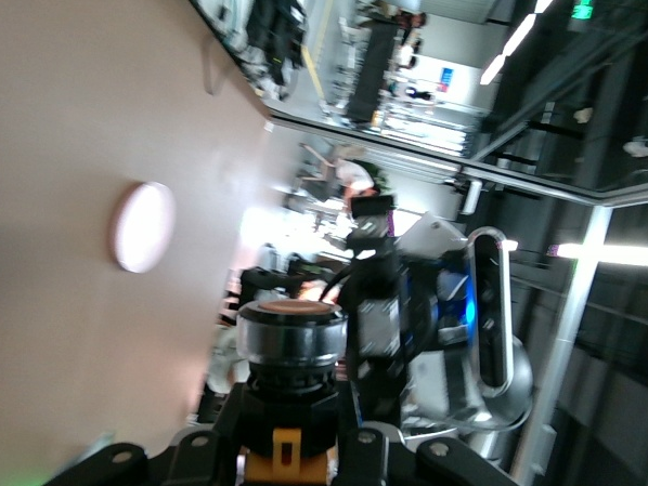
Q1. Looking at this photo, what's the depth of pixel (x=273, y=473)?
A1. 129 mm

Q2. Looking at this photo, what's the depth of pixel (x=234, y=145)?
A2. 1226 mm

Q3. Looking at this photo, what's the depth of pixel (x=105, y=320)?
A3. 796 mm

Q4. Looking at this photo, what's the depth of pixel (x=207, y=189)?
A4. 1110 mm

Q5. Looking at this photo, what's the depth of pixel (x=164, y=330)?
A5. 1058 mm

Q6. Looking at this photo, what's the depth of pixel (x=143, y=34)?
A6. 697 mm

Q7. From the camera, how far is pixel (x=372, y=208)?
A7. 295 mm

